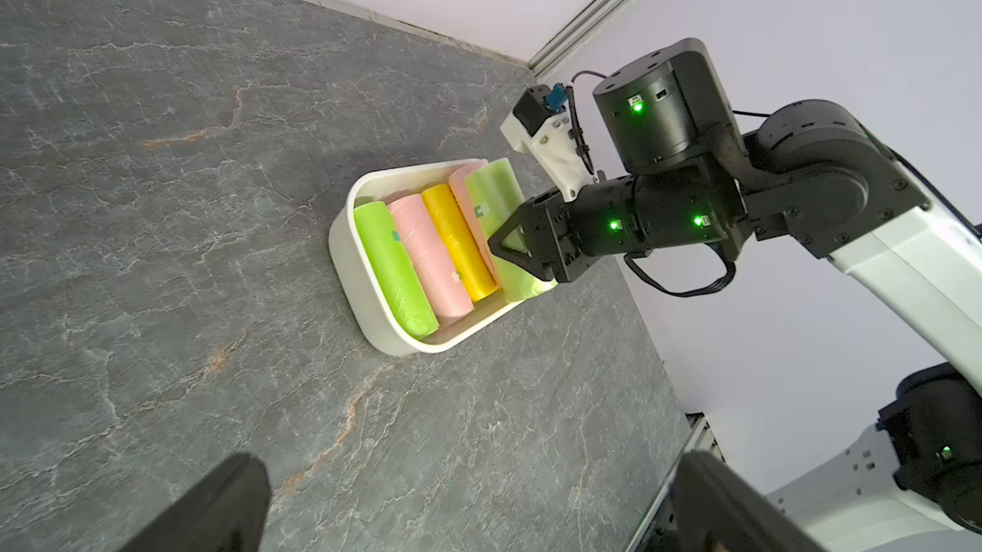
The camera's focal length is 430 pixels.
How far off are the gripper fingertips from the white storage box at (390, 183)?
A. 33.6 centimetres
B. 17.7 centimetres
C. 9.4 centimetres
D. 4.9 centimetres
A.
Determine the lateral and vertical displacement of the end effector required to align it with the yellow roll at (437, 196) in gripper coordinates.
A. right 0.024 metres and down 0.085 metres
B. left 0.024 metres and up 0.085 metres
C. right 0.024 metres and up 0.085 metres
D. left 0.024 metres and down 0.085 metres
D.
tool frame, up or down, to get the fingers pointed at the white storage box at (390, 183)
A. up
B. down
B.
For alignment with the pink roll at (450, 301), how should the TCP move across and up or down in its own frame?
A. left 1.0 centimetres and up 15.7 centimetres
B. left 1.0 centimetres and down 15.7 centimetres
B.
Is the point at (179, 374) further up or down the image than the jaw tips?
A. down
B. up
B.
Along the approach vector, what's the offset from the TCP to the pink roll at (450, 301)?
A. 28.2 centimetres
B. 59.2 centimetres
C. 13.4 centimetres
A.
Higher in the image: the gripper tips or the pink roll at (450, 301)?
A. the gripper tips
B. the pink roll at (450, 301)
B.
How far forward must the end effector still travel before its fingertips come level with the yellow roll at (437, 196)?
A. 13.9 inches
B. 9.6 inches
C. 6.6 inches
A.
